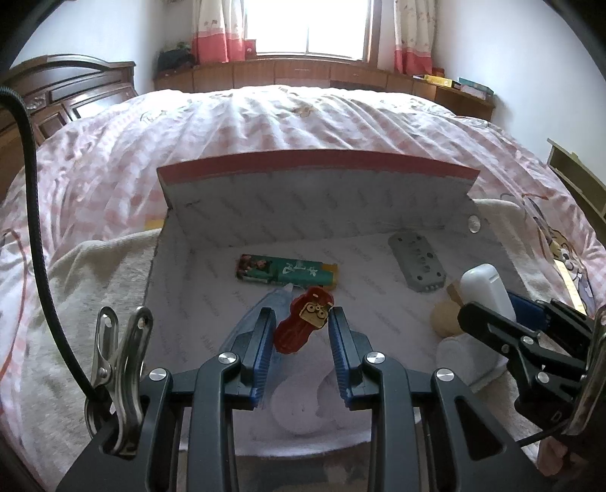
(1) With the gripper opened to 1cm, will the green lighter fit between the fingers? True or false?
Solution: false
(2) which one is more distant the red toy car or the open white box
Solution: The farther one is the open white box.
(3) Of the grey remote and the pink bedspread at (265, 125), which is a longer way from the camera?
Solution: Looks like the pink bedspread.
(4) Figure out the length of the green lighter.
Solution: I'd say 7.9cm.
